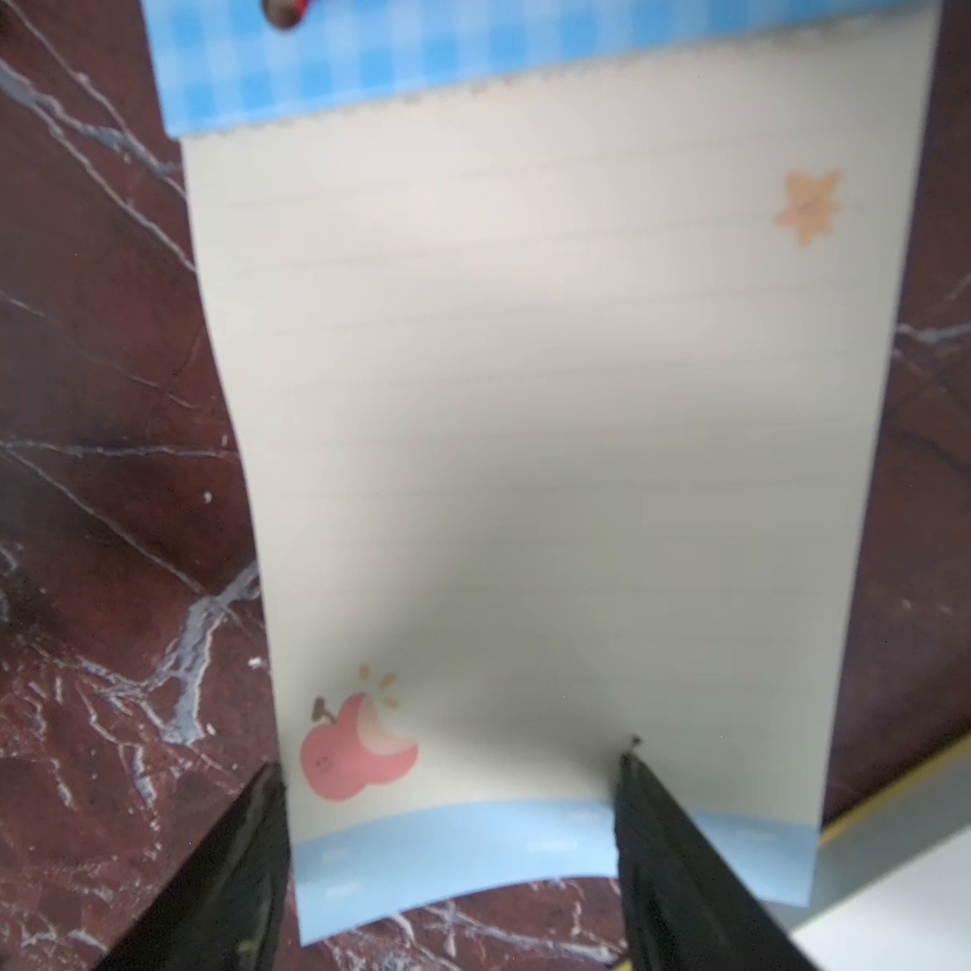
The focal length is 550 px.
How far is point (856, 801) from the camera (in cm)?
10.4
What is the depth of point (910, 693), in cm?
9.6
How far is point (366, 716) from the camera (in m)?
0.105
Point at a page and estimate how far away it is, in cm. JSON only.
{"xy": [549, 291], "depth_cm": 7.7}
